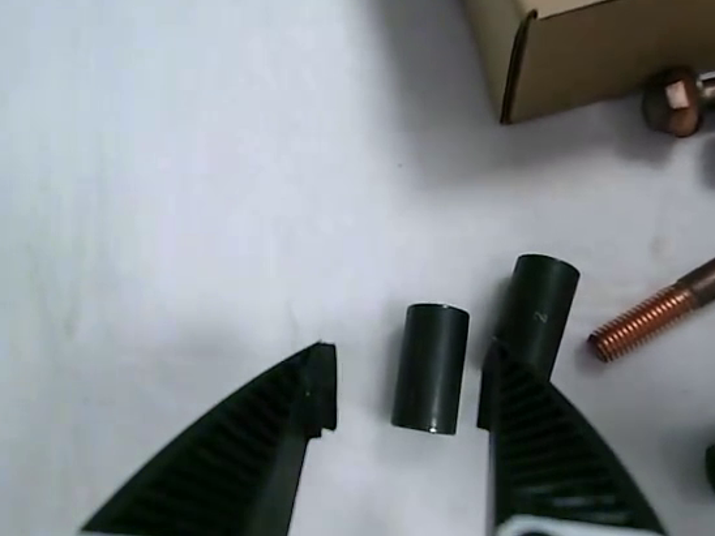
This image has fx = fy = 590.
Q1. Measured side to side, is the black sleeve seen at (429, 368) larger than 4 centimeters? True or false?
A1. False

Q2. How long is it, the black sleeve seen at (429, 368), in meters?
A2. 0.033 meters

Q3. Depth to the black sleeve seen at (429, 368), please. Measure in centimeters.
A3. 15.6 centimeters

